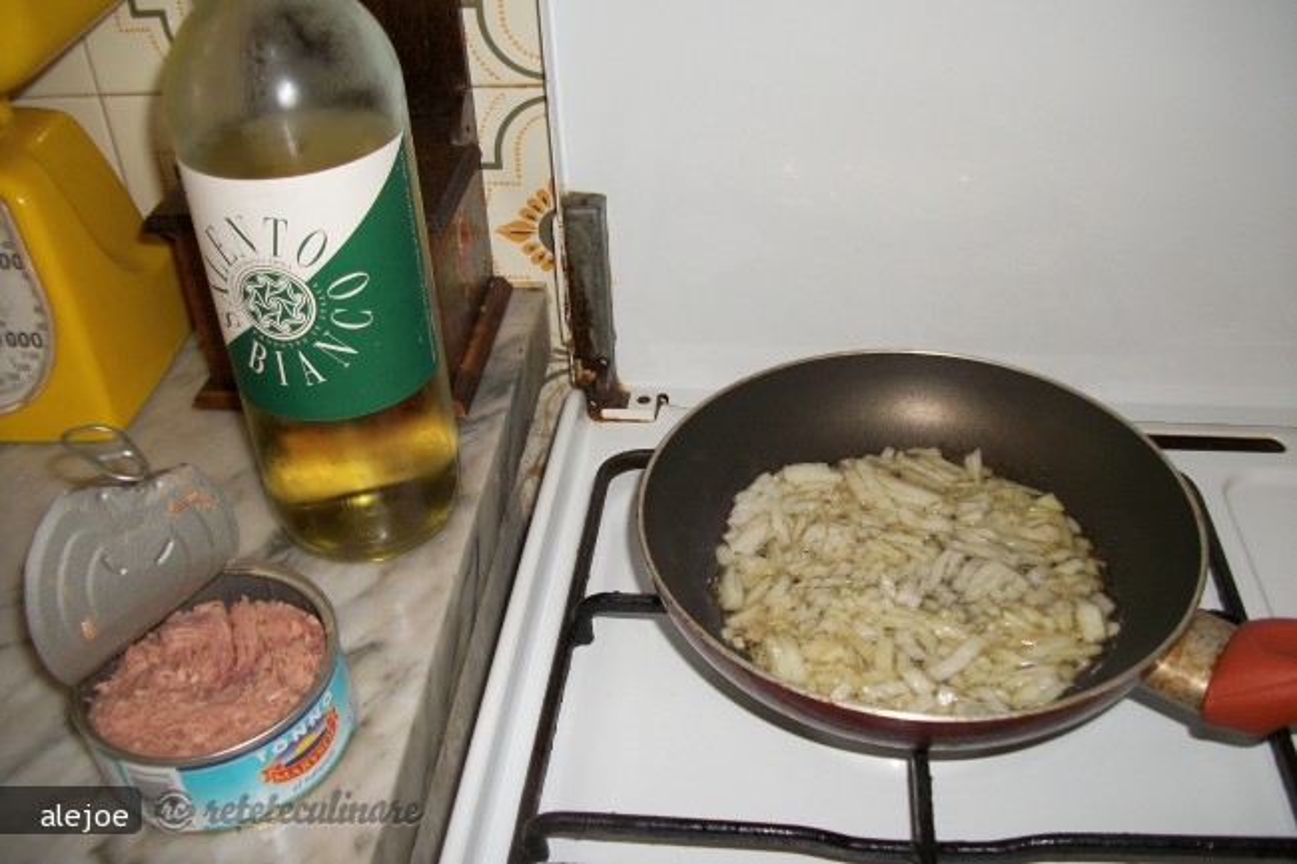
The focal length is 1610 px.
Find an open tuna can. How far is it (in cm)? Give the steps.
Location: (148, 613)
Opposite edges: (76, 445), (288, 801)
Size in the image = √((288 − 76)² + (801 − 445)²) = 414 px
True size ≈ 11.8 cm
Depth = focal length × true size ÷ size in the image = 1610 × 11.8 ÷ 414 = 45.9 cm
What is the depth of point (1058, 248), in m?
0.605
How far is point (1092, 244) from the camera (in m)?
0.602
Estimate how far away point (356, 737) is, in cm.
49.0
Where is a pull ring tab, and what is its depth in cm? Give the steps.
Location: (106, 451)
Opposite edges: (64, 432), (148, 473)
Size in the image = √((148 − 64)² + (473 − 432)²) = 93 px
True size ≈ 3.2 cm
Depth = focal length × true size ÷ size in the image = 1610 × 3.2 ÷ 93 = 55.4 cm
